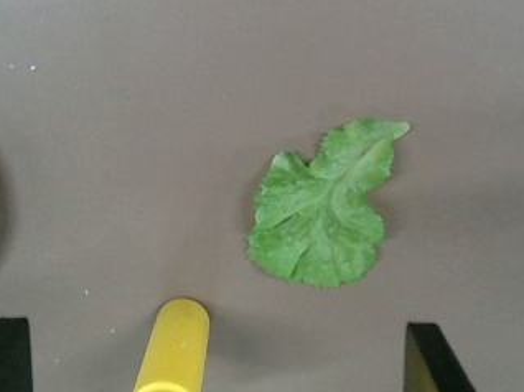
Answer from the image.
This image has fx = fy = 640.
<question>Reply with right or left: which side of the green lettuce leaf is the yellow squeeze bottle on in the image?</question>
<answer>left</answer>
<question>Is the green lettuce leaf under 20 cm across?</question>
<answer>yes</answer>
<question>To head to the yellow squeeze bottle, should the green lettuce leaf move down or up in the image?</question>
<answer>down</answer>
